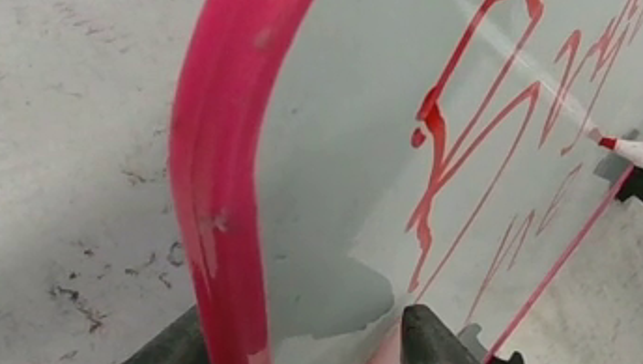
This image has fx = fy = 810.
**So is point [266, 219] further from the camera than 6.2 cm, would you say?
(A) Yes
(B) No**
A

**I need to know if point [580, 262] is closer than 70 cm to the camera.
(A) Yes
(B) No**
A

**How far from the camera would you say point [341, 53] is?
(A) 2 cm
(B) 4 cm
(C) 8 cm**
C

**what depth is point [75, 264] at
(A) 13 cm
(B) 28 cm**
B

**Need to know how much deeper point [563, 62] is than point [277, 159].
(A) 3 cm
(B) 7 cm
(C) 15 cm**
B

